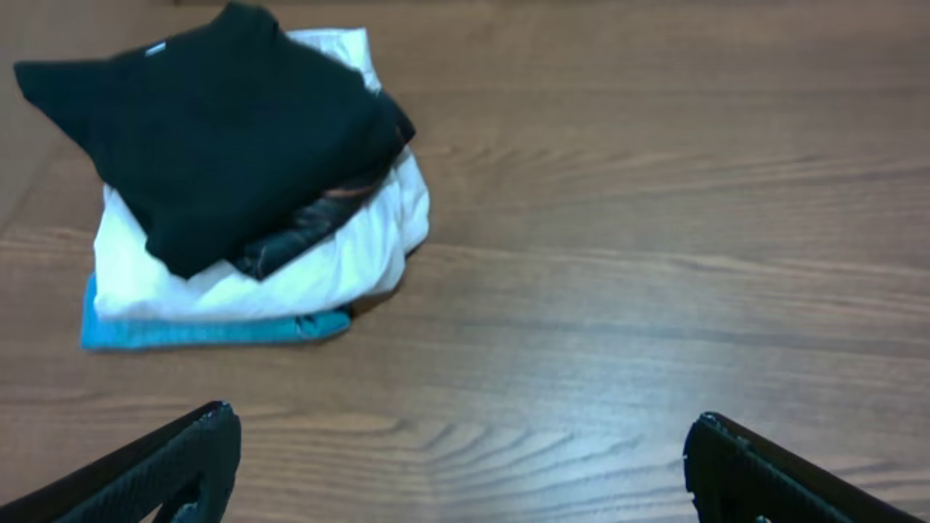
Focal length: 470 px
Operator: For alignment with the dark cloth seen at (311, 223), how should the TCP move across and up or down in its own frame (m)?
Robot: 0.121 meters left, then 0.061 meters down
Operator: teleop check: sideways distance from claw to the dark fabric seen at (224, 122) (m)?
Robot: 0.185 meters left
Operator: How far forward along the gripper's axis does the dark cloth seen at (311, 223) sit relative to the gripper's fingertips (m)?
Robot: 0.272 meters
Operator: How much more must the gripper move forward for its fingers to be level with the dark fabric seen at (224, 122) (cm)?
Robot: 29.8 centimeters
